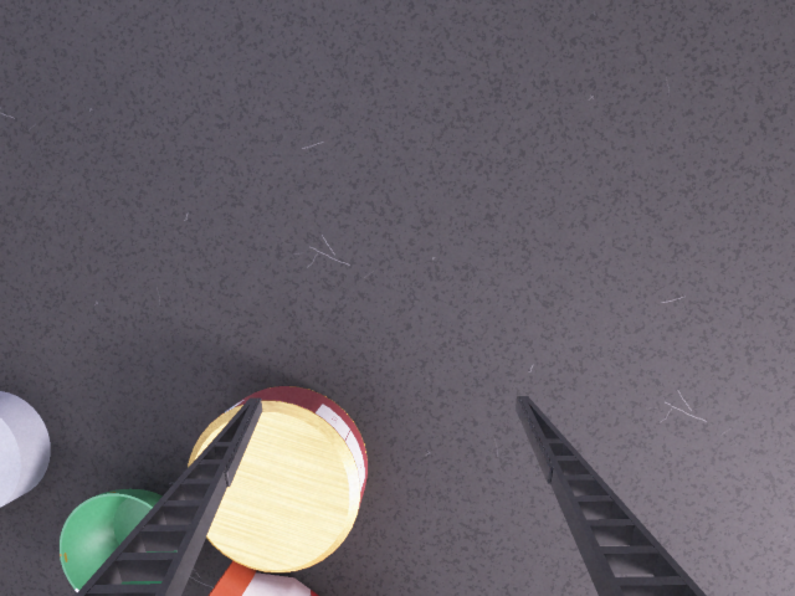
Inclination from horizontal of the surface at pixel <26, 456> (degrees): 88°
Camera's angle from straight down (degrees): 6°
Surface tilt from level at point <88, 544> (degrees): 63°
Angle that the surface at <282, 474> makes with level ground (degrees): 0°
